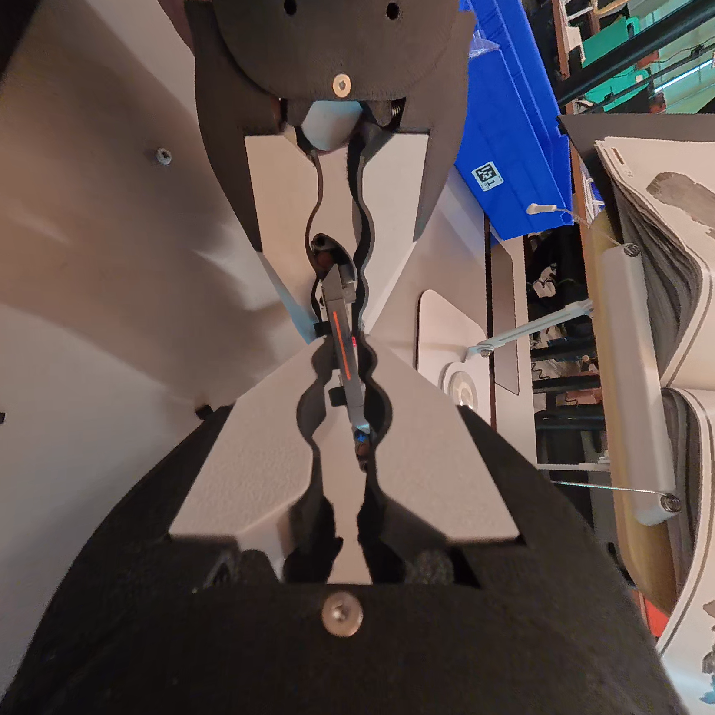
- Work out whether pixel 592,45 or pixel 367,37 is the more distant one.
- I think pixel 592,45.
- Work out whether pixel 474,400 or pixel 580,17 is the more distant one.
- I think pixel 580,17.
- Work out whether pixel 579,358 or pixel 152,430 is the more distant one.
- I think pixel 579,358.
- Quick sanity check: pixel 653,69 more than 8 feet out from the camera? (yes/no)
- yes
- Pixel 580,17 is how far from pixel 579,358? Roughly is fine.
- About 7 feet apart.
